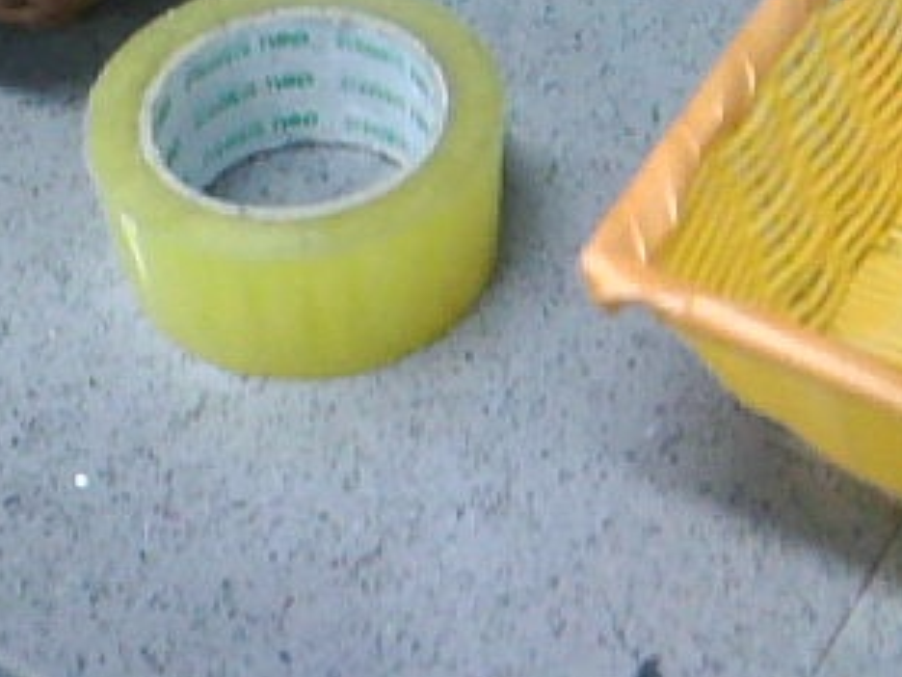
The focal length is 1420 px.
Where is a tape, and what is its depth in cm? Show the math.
Pixel: (331, 287)
Opposite edges: (93, 176), (498, 176)
Span in pixels = 498 − 93 = 405 px
Real span ≈ 10.5 cm
Depth = focal length × real span ÷ span in pixels = 1420 × 10.5 ÷ 405 = 36.8 cm
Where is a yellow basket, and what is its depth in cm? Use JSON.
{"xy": [834, 224], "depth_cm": 36.1}
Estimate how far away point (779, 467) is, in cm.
35.6
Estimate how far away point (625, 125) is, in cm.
43.3
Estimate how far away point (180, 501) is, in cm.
36.4
